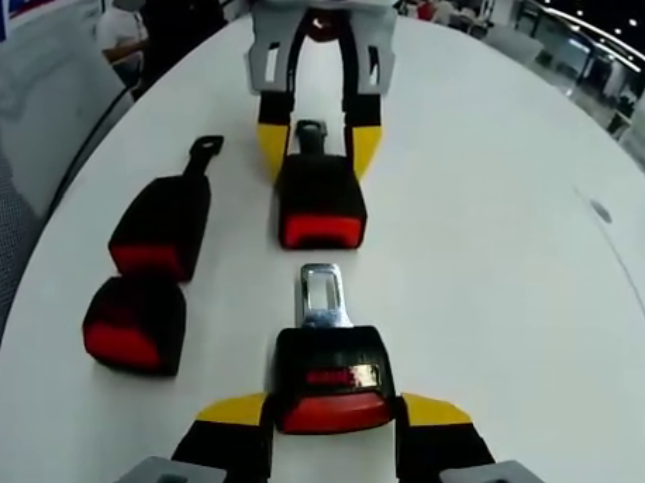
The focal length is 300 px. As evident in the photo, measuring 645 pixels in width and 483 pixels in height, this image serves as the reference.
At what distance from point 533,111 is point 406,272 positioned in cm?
54.4

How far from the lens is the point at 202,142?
0.25 metres

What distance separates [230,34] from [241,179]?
0.63m

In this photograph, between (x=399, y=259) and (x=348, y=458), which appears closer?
(x=348, y=458)

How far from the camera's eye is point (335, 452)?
113mm

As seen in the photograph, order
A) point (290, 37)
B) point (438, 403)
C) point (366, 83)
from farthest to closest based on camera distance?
point (366, 83) > point (290, 37) > point (438, 403)

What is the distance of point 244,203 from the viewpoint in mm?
209

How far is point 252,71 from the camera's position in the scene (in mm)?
173

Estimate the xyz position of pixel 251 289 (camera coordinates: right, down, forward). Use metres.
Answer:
(-0.040, 0.027, 0.166)

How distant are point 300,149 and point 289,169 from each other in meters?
0.06

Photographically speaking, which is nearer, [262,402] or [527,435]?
[262,402]

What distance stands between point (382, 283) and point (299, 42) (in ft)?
0.56

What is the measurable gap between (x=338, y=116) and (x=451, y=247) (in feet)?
0.63

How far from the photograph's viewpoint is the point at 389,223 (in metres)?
0.21

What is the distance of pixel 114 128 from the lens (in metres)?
0.28

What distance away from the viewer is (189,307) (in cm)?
15.4

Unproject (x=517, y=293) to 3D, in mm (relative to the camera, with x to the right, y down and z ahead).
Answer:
(138, 35, 177)

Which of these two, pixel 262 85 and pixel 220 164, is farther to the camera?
pixel 220 164

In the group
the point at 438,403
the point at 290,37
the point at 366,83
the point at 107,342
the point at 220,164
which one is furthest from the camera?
the point at 220,164

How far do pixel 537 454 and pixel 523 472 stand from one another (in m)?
0.12

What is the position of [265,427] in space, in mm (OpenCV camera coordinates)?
(-18, 58, 80)

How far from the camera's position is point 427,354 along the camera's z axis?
0.485ft

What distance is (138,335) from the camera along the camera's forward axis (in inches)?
4.38
